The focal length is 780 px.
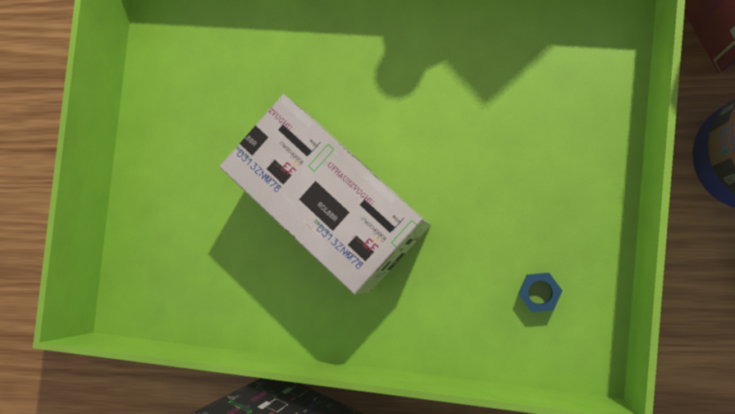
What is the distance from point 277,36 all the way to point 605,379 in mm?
343

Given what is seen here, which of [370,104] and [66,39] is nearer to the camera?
[370,104]

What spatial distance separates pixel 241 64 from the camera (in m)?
0.589

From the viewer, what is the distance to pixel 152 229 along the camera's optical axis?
0.591 meters

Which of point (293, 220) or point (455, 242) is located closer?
point (293, 220)

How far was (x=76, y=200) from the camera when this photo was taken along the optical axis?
0.553 metres

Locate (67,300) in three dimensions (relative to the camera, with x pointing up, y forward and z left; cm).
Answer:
(-6.6, 55.3, 21.4)

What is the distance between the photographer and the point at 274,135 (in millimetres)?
506

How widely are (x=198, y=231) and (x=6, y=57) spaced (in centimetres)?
21.6

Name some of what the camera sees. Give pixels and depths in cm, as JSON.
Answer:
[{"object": "nut", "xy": [551, 300], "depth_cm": 52.8}, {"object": "box", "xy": [324, 196], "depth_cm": 49.8}]

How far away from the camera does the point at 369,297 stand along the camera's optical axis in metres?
0.562

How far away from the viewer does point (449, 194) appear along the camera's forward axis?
558 millimetres

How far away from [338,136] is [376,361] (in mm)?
166

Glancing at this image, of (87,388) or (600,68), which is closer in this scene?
(600,68)

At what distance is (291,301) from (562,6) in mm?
289

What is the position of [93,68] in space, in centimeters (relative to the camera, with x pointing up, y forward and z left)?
(10.0, 55.9, 19.8)

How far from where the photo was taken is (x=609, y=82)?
1.789 feet

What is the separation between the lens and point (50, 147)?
61.3 centimetres
